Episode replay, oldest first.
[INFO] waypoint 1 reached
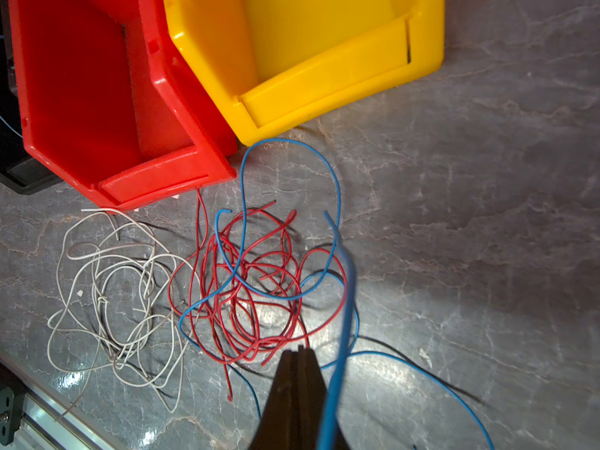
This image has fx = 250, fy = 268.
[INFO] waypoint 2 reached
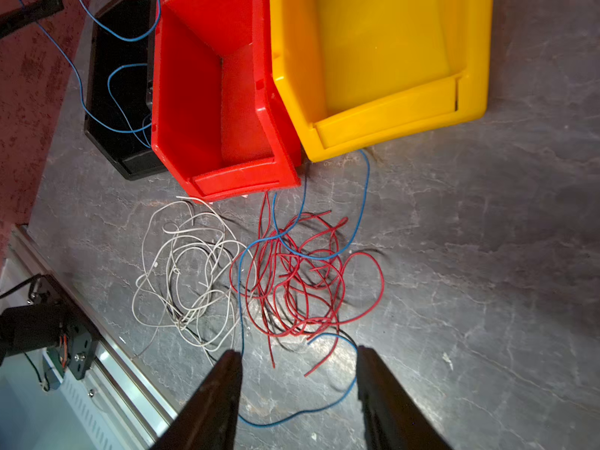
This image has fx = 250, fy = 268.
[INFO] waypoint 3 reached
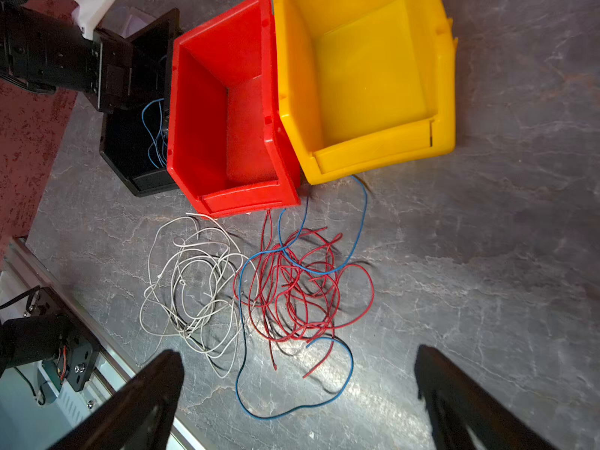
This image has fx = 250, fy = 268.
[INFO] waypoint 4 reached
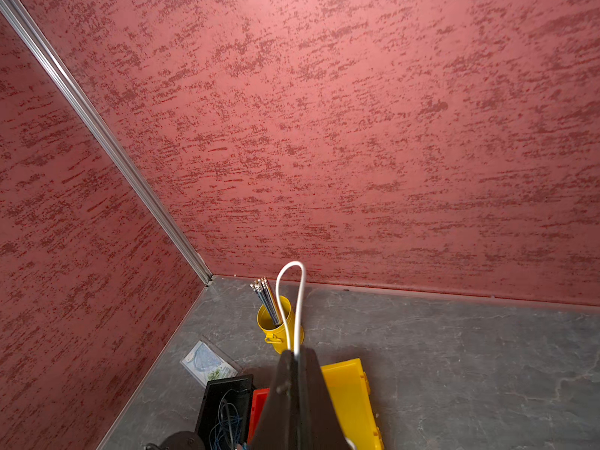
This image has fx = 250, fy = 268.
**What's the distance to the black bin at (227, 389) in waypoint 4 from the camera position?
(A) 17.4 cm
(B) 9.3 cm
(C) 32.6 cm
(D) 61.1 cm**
D

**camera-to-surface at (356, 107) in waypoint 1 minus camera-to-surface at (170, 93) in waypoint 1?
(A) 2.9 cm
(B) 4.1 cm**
B

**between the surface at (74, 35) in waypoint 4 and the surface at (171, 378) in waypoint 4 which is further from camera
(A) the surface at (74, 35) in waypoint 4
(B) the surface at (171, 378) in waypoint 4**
B

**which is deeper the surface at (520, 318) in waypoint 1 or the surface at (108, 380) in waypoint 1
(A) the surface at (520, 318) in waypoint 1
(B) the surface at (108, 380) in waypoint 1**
B

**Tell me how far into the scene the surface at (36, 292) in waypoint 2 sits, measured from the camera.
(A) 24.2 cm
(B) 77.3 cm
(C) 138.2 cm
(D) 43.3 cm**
D

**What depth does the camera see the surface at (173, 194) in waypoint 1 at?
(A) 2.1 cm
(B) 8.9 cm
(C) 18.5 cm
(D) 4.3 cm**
C

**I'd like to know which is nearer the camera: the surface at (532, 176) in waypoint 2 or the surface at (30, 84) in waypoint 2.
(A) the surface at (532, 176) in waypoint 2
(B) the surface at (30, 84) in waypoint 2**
A

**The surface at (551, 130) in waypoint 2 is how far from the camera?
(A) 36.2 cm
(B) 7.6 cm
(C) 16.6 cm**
C

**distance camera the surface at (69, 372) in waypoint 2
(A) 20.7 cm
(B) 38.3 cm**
B

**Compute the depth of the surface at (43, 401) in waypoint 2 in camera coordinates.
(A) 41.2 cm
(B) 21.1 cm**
A

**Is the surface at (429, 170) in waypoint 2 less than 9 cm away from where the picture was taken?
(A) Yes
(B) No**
B

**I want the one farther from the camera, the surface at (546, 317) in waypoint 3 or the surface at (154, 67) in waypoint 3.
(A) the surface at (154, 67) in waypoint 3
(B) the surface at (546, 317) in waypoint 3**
A

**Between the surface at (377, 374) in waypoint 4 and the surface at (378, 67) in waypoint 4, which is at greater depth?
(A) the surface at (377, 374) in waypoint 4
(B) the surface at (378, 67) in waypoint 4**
A

